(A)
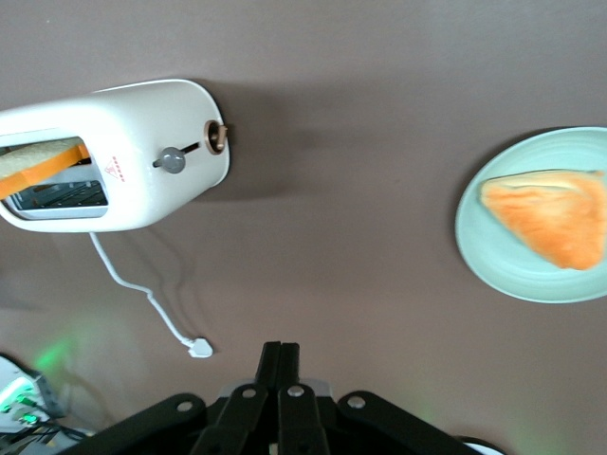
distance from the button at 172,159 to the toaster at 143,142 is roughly 0.028 m
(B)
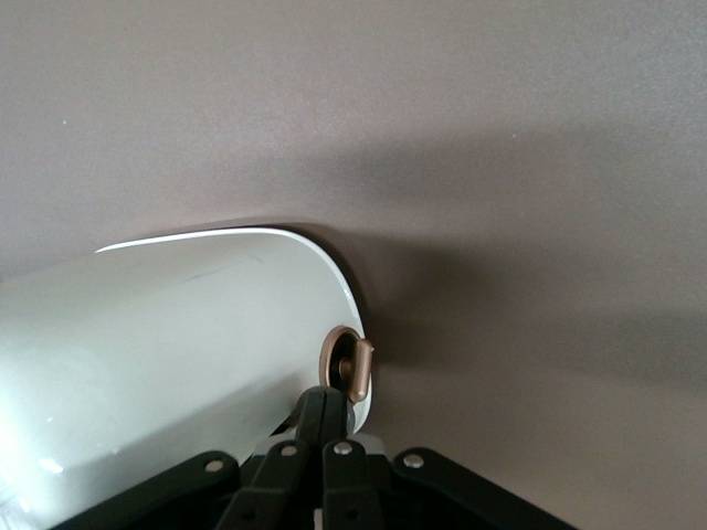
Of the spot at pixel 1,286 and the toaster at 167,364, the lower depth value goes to the toaster at 167,364.
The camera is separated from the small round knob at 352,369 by 0.202 m.
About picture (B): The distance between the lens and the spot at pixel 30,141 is 0.328 m.
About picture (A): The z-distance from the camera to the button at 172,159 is 0.325 m.
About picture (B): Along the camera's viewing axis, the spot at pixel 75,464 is 0.105 m out.
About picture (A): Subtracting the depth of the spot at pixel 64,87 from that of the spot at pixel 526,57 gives -0.157 m.
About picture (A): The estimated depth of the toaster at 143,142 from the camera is 0.321 m.
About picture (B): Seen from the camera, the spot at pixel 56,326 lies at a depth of 0.130 m.
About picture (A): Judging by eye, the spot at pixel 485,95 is 0.362 m from the camera.
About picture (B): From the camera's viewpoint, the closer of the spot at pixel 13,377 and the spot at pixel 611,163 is the spot at pixel 13,377.
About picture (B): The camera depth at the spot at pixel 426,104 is 0.194 m.
